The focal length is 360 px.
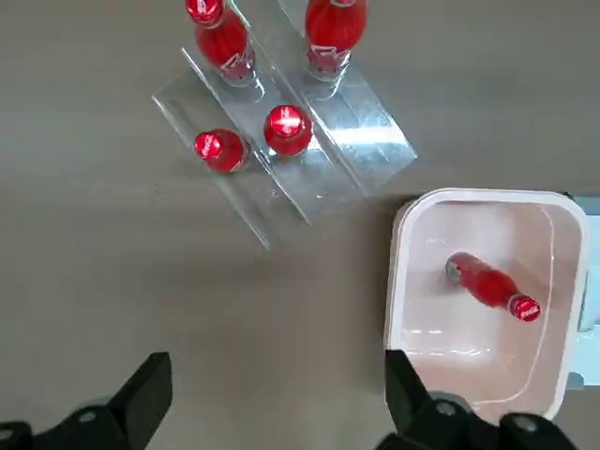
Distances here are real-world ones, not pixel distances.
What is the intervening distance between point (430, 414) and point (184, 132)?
55.5cm

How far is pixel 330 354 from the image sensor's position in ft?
2.046

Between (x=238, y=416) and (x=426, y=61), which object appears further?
(x=238, y=416)

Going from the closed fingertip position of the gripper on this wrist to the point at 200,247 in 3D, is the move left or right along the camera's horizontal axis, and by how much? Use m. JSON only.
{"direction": "left", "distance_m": 0.157}

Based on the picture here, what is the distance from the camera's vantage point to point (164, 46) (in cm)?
54.5

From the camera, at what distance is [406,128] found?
0.563 m

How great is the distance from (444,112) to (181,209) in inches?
17.38

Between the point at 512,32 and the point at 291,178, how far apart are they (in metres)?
0.401

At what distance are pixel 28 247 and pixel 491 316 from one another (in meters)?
0.781

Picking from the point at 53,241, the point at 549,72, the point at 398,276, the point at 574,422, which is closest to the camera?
the point at 398,276

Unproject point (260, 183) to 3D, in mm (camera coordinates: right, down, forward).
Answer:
(-65, -69, 578)

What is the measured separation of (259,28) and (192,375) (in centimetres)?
57.9

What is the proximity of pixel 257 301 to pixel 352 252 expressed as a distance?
179 millimetres

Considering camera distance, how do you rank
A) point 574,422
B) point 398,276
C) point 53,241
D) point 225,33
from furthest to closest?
1. point 574,422
2. point 53,241
3. point 398,276
4. point 225,33

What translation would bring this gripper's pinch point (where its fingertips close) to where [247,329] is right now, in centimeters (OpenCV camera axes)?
(-8.4, 12.1, 46.2)

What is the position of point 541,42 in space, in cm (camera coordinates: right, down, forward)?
(35.9, -27.5, 53.8)

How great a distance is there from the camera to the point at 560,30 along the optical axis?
535 mm

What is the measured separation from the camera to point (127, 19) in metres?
0.539

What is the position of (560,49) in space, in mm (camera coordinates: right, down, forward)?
(387, -266, 540)

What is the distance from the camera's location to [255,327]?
2.024ft

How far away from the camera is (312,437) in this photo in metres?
0.650

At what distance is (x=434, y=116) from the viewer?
559mm

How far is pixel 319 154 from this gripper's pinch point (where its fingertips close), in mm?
346

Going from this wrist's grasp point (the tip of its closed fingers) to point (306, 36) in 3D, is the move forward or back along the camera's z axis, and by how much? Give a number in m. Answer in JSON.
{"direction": "forward", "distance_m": 0.168}

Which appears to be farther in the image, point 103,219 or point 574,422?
point 574,422

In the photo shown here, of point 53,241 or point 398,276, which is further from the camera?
point 53,241

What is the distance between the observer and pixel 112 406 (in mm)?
106
